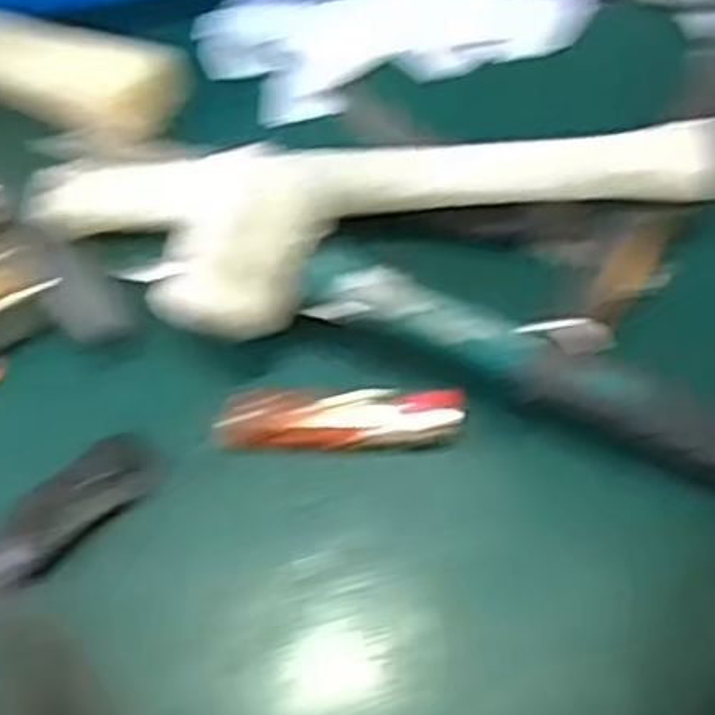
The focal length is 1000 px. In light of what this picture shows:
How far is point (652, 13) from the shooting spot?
53.5 centimetres

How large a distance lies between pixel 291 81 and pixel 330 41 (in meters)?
0.033

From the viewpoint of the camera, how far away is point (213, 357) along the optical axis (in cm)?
43.0

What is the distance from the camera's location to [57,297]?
43.0 cm

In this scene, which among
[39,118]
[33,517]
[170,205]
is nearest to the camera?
[33,517]

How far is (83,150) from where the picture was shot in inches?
19.35

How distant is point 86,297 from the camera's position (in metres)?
0.433

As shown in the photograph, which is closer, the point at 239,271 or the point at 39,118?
the point at 239,271

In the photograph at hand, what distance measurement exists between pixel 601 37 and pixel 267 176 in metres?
0.217

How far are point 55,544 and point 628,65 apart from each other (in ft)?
1.158

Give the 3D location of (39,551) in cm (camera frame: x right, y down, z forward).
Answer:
(-12.2, 7.4, 37.7)

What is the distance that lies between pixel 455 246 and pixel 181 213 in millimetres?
121

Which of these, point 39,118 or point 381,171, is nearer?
point 381,171

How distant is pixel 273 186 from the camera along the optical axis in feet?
1.341

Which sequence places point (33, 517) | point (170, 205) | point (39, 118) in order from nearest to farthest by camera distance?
point (33, 517), point (170, 205), point (39, 118)

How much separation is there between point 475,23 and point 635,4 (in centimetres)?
8.5

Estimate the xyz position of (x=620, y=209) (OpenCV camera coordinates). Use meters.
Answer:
(0.114, -0.065, 0.437)

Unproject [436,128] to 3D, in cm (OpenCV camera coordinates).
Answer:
(3.9, -11.3, 49.3)

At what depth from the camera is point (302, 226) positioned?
41.4 cm

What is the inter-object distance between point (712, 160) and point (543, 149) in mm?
72

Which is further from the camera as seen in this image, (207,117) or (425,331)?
(207,117)

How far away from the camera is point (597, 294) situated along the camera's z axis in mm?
437

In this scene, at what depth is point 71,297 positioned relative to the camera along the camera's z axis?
0.432m
